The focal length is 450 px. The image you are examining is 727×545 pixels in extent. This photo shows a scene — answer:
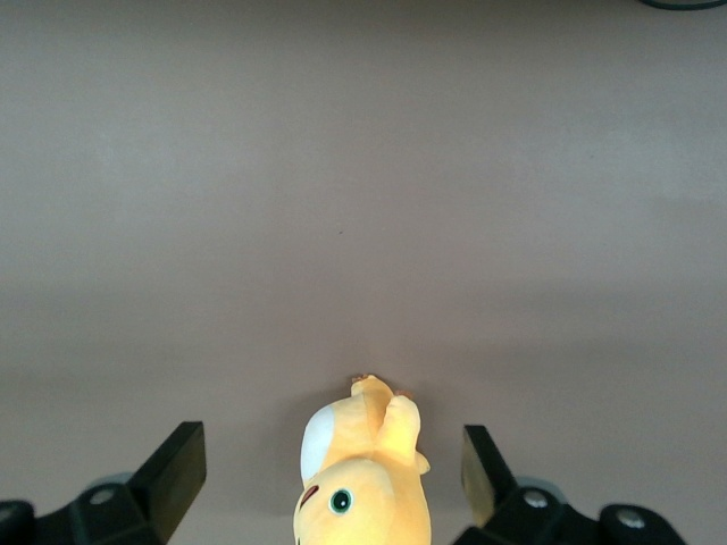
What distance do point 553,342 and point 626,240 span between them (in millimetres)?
145

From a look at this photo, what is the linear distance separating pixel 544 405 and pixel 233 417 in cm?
38.0

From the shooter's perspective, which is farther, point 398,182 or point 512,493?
point 398,182

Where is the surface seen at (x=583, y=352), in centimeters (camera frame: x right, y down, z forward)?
(25.4, 10.0, 54.1)

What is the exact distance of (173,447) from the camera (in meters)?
0.122

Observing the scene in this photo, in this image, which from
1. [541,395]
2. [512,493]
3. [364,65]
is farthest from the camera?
[541,395]

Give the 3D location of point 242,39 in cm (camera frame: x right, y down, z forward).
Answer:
(-14.2, -25.6, 50.4)

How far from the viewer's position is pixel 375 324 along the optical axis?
53.8 centimetres

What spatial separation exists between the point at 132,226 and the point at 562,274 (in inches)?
20.03

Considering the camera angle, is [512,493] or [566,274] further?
[566,274]

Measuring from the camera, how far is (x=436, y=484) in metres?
0.559

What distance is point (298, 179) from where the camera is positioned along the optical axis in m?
0.521

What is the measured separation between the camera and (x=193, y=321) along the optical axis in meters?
0.545

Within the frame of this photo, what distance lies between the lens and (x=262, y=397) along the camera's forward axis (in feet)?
1.810

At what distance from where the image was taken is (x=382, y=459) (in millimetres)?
432

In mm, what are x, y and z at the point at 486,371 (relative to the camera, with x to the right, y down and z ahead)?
(140, 124, 543)

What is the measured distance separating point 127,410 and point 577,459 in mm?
559

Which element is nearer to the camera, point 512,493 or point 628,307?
point 512,493

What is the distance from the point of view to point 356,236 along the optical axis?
527 mm

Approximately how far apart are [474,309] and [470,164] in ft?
0.557

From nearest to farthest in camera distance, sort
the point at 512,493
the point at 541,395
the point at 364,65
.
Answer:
the point at 512,493, the point at 364,65, the point at 541,395

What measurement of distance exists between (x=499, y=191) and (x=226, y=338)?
367mm

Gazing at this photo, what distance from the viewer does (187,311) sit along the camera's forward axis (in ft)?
1.783
